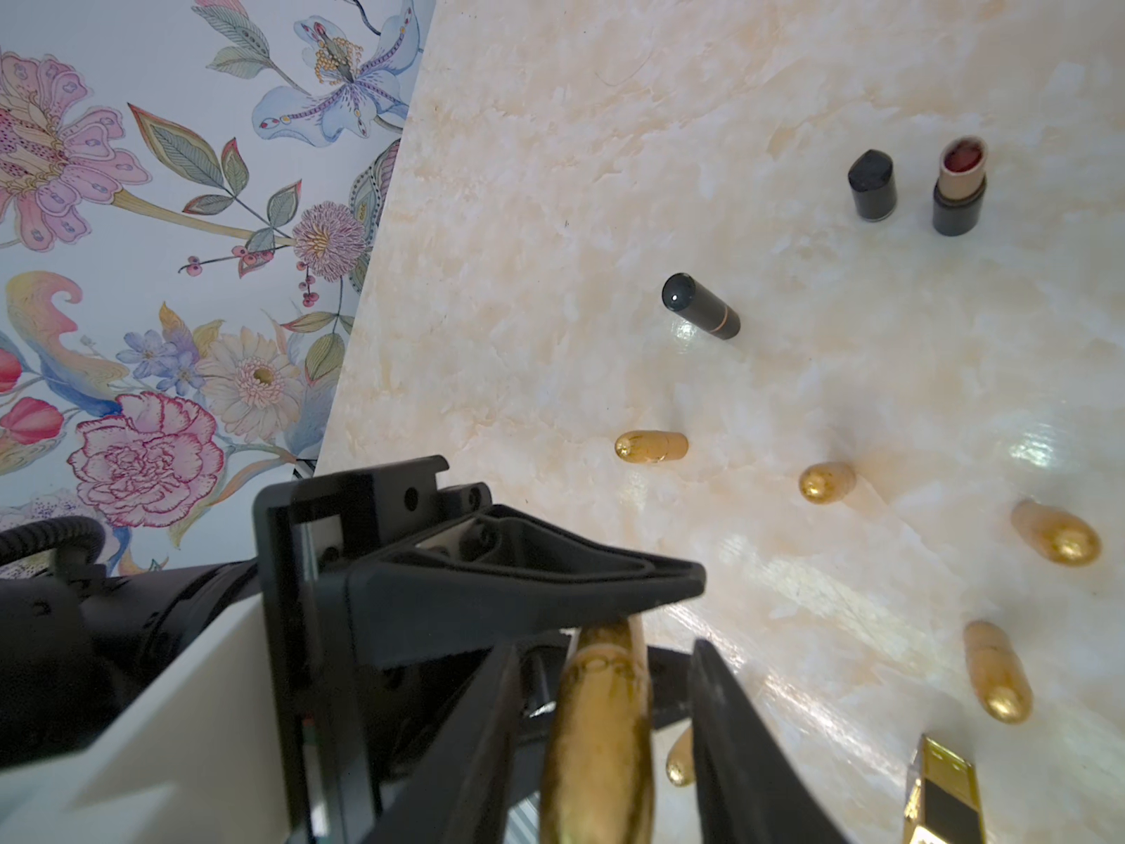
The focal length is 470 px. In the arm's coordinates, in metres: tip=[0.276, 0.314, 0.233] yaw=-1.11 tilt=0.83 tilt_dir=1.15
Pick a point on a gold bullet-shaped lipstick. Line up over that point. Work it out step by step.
Gold bullet-shaped lipstick: at (596, 807)
Going straight down, the gripper lands at: (604, 674)
Offset right in the image ≈ 0.010 m
Offset up in the image ≈ -0.011 m
Image right, in the arm's axes = (cos(yaw), sin(yaw)) = (cos(-1.11), sin(-1.11)) = (0.445, -0.896)
Image up, in the arm's axes = (-sin(yaw), cos(yaw)) = (0.896, 0.445)
Move = offset right × image right + offset up × image up = 0.010 × (0.445, -0.896) + (-0.011) × (0.896, 0.445) = (-0.005, -0.014) m
New position = tip + move = (0.276, 0.314) + (-0.005, -0.014) = (0.271, 0.300) m
Length of the move = √((-0.005)² + (-0.014)²) = 0.015 m
Lined up to begin with (within 0.02 m)? 0.015 < 0.02, so yes
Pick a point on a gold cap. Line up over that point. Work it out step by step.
Gold cap: at (1060, 537)
Going straight down, the gripper lands at: (604, 674)
Offset right in the image ≈ 0.093 m
Offset up in the image ≈ 0.020 m
Image right, in the arm's axes = (cos(yaw), sin(yaw)) = (cos(-1.11), sin(-1.11)) = (0.445, -0.896)
Image up, in the arm's axes = (-sin(yaw), cos(yaw)) = (0.896, 0.445)
Move = offset right × image right + offset up × image up = 0.093 × (0.445, -0.896) + 0.020 × (0.896, 0.445) = (0.059, -0.074) m
New position = tip + move = (0.276, 0.314) + (0.059, -0.074) = (0.335, 0.240) m
Length of the move = √(0.059² + (-0.074)²) = 0.095 m
Lined up to begin with (within 0.02 m)? 0.095 ≥ 0.02, so no
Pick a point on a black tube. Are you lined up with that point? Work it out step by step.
Black tube: at (690, 300)
Going straight down, the gripper lands at: (604, 674)
Offset right in the image ≈ -0.040 m, after correcting for the viewing angle (in raw pixels, the point is right of the landing spot)
Offset up in the image ≈ 0.122 m
Image right, in the arm's axes = (cos(yaw), sin(yaw)) = (cos(-1.11), sin(-1.11)) = (0.445, -0.896)
Image up, in the arm's axes = (-sin(yaw), cos(yaw)) = (0.896, 0.445)
Move = offset right × image right + offset up × image up = -0.040 × (0.445, -0.896) + 0.122 × (0.896, 0.445) = (0.092, 0.090) m
New position = tip + move = (0.276, 0.314) + (0.092, 0.090) = (0.368, 0.404) m
Length of the move = √(0.092² + 0.090²) = 0.129 m
Lined up (within 0.02 m)? 0.129 ≥ 0.02, so no
